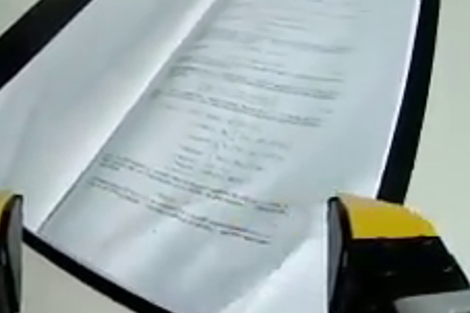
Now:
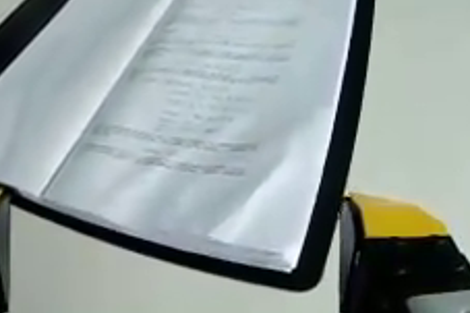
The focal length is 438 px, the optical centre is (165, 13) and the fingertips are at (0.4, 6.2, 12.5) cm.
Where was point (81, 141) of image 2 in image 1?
[88, 173]
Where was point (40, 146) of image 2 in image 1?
[43, 170]
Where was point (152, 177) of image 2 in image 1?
[162, 229]
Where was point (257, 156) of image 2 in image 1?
[286, 221]
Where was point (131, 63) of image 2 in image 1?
[153, 82]
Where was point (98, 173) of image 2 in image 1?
[102, 215]
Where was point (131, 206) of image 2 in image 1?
[136, 262]
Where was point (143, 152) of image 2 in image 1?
[156, 197]
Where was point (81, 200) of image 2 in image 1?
[82, 244]
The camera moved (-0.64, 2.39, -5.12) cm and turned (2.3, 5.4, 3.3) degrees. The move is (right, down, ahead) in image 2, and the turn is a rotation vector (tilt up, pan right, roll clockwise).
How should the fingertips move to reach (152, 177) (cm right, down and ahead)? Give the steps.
Same point in image 1: (162, 229)
Lens distortion: too large to triangulate
Depth by eye ≈ 26.7 cm
Right of the camera ≈ -0.9 cm
Down from the camera ≈ 10.5 cm
Offset = (right, down, depth) - fingertips = (-0.9, 10.5, 26.7) - (0.4, 6.2, 12.5) = (-1.3, 4.3, 14.2) cm
Between the fingers? no
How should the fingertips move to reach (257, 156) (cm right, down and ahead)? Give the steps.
Same point in image 1: (286, 221)
Lens distortion: too large to triangulate
Depth by eye ≈ 25.0 cm
Right of the camera ≈ 5.5 cm
Down from the camera ≈ 8.6 cm
Offset = (right, down, depth) - fingertips = (5.5, 8.6, 25.0) - (0.4, 6.2, 12.5) = (5.1, 2.4, 12.5) cm
Between the fingers? no
